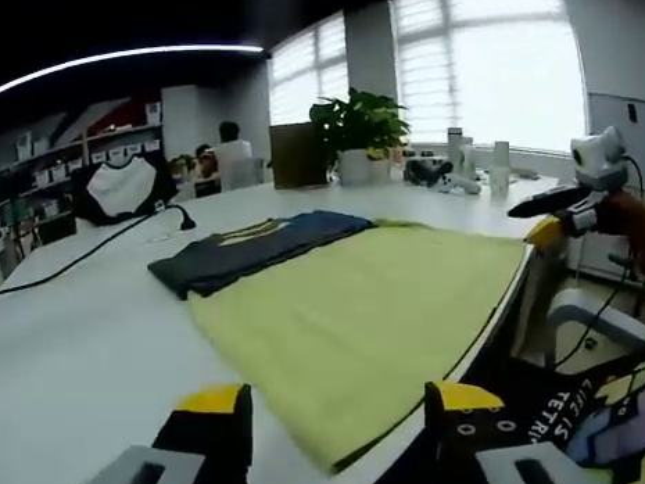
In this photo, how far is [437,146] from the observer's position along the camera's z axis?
7.808ft

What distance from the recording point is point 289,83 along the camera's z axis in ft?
12.328

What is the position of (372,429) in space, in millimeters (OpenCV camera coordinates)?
(24, 93, 122)

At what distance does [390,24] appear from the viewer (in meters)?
2.269

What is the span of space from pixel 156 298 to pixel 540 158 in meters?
2.410

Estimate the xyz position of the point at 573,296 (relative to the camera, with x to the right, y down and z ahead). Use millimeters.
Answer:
(372, 76, 309)

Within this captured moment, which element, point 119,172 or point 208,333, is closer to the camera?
point 208,333

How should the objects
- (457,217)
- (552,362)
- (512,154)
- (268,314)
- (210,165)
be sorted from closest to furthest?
(268,314), (552,362), (457,217), (512,154), (210,165)

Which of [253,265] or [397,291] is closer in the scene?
[397,291]

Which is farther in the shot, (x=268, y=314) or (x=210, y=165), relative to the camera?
(x=210, y=165)

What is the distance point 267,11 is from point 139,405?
384.7cm

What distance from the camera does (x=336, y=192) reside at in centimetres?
89.2

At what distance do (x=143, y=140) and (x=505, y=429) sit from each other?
5383 mm

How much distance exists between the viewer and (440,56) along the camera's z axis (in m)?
2.084

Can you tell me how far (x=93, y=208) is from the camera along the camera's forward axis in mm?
864

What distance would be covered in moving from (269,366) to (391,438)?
3.62 inches

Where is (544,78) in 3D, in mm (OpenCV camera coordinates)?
(1652, -1290, 1474)

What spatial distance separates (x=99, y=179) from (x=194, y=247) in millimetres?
906

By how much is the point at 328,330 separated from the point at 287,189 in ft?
2.960

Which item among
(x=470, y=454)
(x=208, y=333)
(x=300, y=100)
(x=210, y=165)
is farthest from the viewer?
(x=300, y=100)

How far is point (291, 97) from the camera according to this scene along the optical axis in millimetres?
3777

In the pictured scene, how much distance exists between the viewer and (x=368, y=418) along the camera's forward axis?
130mm

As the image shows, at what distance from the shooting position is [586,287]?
140.9 cm
